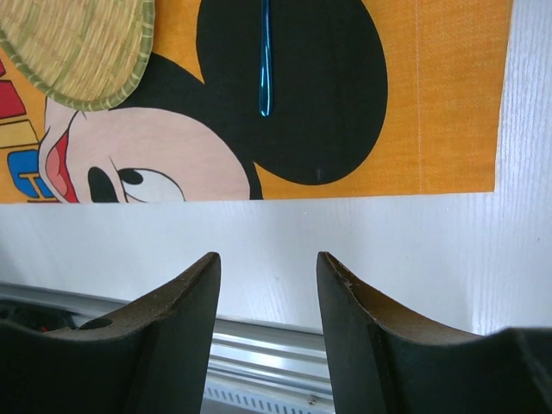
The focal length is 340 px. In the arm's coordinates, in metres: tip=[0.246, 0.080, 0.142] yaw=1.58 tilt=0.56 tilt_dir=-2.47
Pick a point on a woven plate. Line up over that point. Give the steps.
Woven plate: pixel (83, 51)
Spot straight below the gripper: (330, 169)
Error right in the picture ≈ -0.215 m
Error up in the picture ≈ 0.082 m
Picture right, in the arm's axes = (cos(yaw), sin(yaw)) = (cos(1.58), sin(1.58)) = (-0.009, 1.000)
Picture up, in the arm's axes = (-sin(yaw), cos(yaw)) = (-1.000, -0.009)
Move = error right × picture right + error up × picture up = -0.215 × (-0.009, 1.000) + 0.082 × (-1.000, -0.009) = (-0.080, -0.216) m
Goal = tip + move = (0.246, 0.080) + (-0.080, -0.216) = (0.166, -0.136) m
Distance to move = √((-0.080)² + (-0.216)²) = 0.230 m
Lined up already (within 0.02 m)? 0.230 ≥ 0.02, so no
